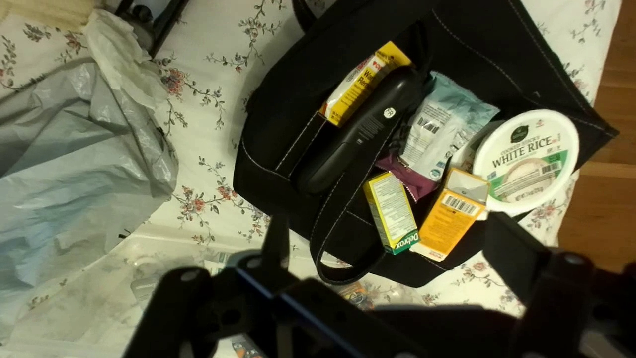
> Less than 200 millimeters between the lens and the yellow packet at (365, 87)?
no
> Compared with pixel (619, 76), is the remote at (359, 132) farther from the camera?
no
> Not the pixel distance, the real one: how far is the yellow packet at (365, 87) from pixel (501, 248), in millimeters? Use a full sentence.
The direct distance between the yellow packet at (365, 87) and pixel (501, 248) works out to 298 millimeters.
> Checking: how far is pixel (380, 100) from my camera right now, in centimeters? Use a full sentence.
The camera is separated from pixel (380, 100) by 39.0 centimeters.
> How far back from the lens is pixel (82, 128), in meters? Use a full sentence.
The distance between the lens and pixel (82, 128) is 0.425 meters.
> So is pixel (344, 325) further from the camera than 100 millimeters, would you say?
no
